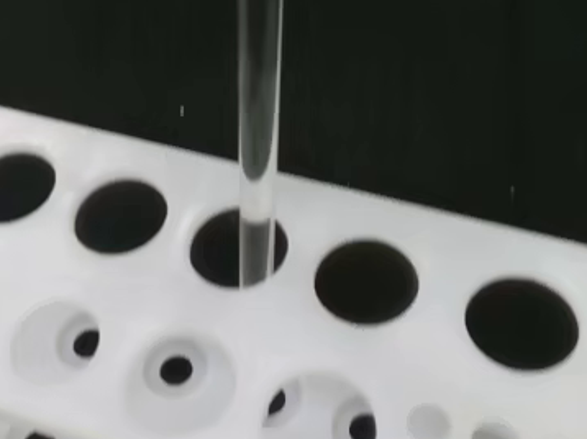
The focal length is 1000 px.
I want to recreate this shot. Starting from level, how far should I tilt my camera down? 58 degrees
